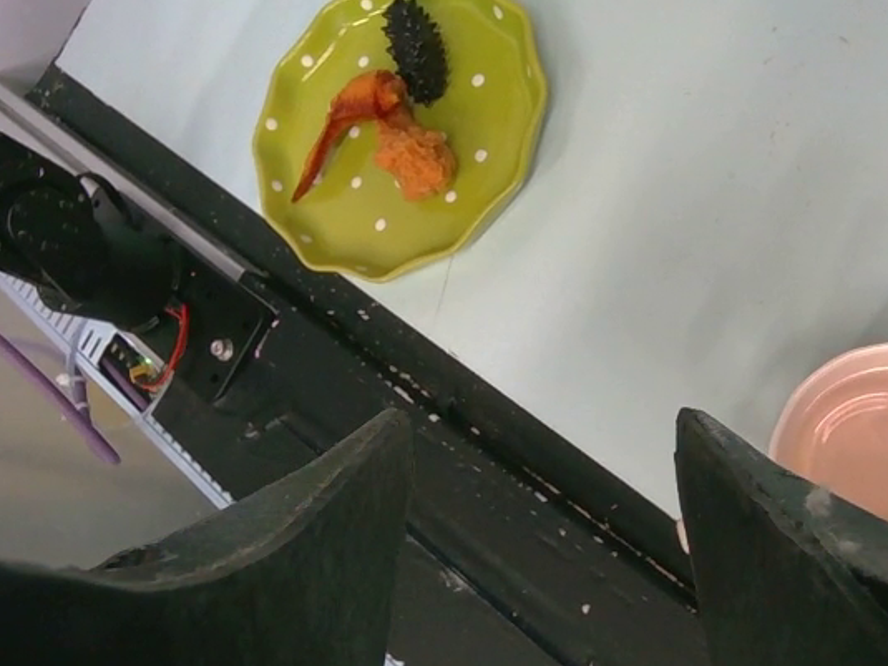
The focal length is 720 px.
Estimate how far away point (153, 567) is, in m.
0.070
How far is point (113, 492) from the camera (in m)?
0.479
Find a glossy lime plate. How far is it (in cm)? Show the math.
Location: (362, 233)
Endpoints: (284, 236), (516, 5)
Apparent size = sqrt((516 - 284)^2 + (236 - 5)^2) = 327 px
Physical size ≈ 19.2 cm
Depth = focal length * physical size / apparent size = 720 * 19.2 / 327 = 42.3 cm
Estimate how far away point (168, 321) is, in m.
0.467
